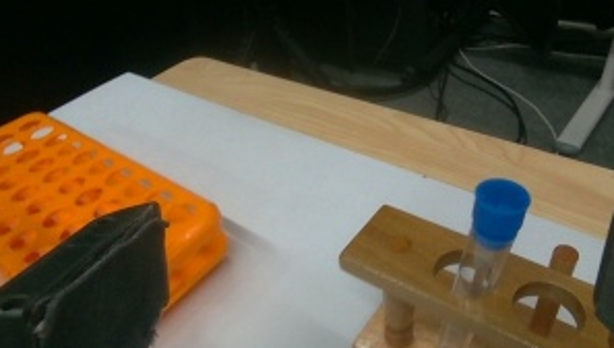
<question>Length of the straight line joining pixel (406,75) and pixel (503,85)? Give it in feet. Just the number.</question>
<answer>1.1</answer>
<question>Please tell me the depth of pixel (406,75) as seen from the camera. Give it in feet. Just the number.</question>
<answer>5.3</answer>
<question>Tell me the distance from the viewpoint to pixel (172,63). Give it in feet. Just the number.</question>
<answer>4.6</answer>
<question>Quick check: how far is pixel (205,48) from pixel (275,187)? Give it in feet. Just the number.</question>
<answer>4.1</answer>
<question>Pixel (275,187): how much farther than pixel (174,237)? Give it in feet. Just the number.</question>
<answer>0.3</answer>
<question>How far is pixel (315,181) from me, looking through this camera? Give it in feet. Just the number.</question>
<answer>1.1</answer>
<question>Depth of pixel (205,48) from the viewer? Give it in feet. Just the number.</question>
<answer>4.9</answer>
